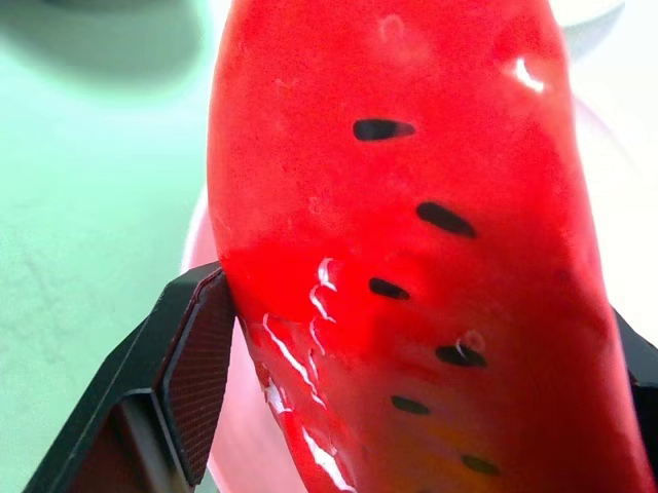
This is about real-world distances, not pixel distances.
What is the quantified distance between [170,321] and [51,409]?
93 mm

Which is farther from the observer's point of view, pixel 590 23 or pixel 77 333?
pixel 590 23

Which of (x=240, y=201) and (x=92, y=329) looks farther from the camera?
(x=92, y=329)

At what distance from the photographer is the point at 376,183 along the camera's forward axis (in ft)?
0.206

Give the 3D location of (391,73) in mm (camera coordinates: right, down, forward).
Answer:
(10, -25, 59)

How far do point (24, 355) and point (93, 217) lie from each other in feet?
0.160

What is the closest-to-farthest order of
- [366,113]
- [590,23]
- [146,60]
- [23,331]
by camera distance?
[366,113], [23,331], [146,60], [590,23]

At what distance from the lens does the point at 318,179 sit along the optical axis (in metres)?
0.065

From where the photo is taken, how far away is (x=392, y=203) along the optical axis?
63 millimetres

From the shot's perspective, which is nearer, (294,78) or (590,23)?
(294,78)

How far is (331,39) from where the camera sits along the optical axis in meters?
0.060

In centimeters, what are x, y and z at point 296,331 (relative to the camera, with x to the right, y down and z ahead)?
(-0.5, 1.6, 7.4)

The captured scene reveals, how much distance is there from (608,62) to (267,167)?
232 mm

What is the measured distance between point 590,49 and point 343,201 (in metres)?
0.220

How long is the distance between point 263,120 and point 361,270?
29 mm

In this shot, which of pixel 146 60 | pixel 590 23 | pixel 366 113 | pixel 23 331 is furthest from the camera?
pixel 590 23

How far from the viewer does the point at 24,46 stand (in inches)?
5.44

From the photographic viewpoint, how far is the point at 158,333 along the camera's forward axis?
0.216 ft

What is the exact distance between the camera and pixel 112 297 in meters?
0.136

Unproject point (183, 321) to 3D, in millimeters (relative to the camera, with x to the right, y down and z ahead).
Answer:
(-23, 13, 67)

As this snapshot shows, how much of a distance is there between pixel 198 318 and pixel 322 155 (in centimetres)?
3.4

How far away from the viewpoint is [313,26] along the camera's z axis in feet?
0.198

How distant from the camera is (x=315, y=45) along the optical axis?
0.200 ft
